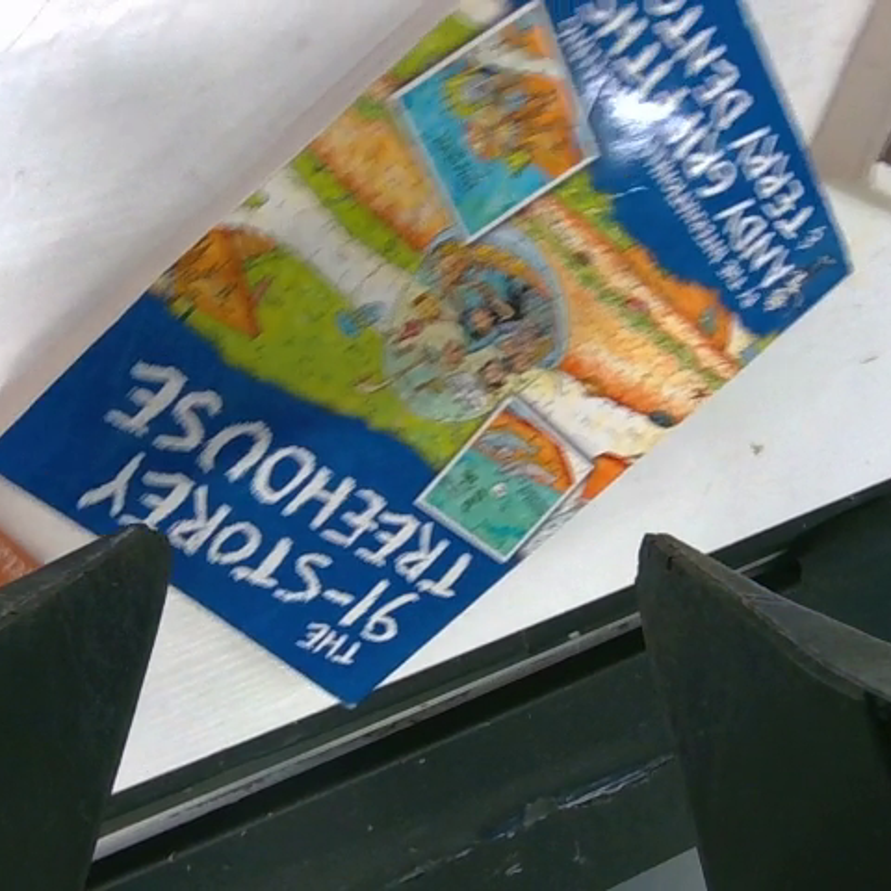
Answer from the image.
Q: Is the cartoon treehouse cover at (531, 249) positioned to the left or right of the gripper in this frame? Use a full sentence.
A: To bring the tool in line with the cartoon treehouse cover at (531, 249), nudge it right.
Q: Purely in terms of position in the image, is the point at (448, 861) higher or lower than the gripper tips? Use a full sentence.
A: The point at (448, 861) is lower in the image.
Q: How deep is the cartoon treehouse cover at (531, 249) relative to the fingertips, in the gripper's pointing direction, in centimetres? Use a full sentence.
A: In the pointing direction, the distance still to close between the jaws and the cartoon treehouse cover at (531, 249) is 8.1 centimetres.
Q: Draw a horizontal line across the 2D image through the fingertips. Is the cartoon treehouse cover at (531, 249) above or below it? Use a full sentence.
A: The cartoon treehouse cover at (531, 249) appears above the fingertips in the 2D image.
